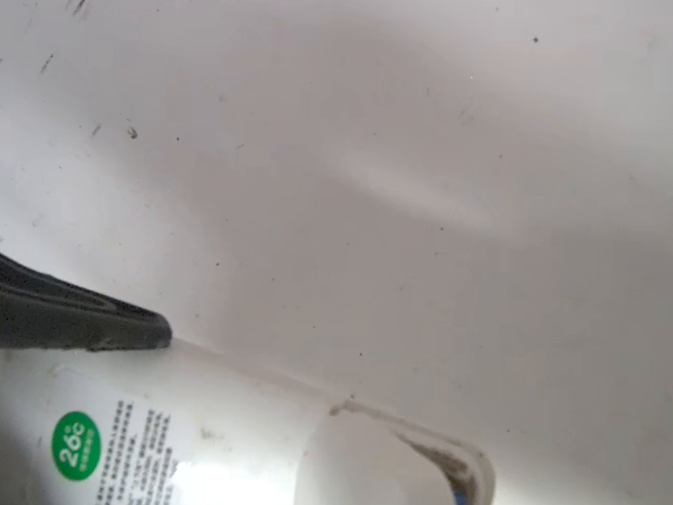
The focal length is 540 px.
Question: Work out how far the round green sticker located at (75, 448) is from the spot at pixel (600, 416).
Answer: That's roughly 14.8cm.

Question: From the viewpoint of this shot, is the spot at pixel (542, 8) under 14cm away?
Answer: No

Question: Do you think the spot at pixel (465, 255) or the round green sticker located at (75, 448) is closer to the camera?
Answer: The round green sticker located at (75, 448), I think.

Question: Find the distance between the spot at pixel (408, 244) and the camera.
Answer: Roughly 20.6cm from the viewpoint.

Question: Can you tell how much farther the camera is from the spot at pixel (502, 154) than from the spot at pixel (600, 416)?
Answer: That's about 4.2cm.

